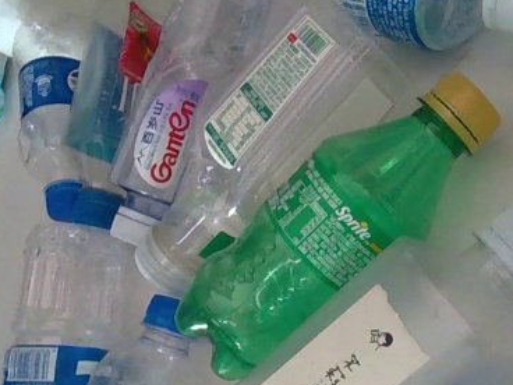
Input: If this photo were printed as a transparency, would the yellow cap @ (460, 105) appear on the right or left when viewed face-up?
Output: right
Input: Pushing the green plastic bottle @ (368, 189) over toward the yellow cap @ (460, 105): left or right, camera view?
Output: right
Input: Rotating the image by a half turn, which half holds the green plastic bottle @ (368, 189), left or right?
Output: left
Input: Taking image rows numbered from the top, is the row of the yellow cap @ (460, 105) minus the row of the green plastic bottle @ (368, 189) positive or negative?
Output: negative
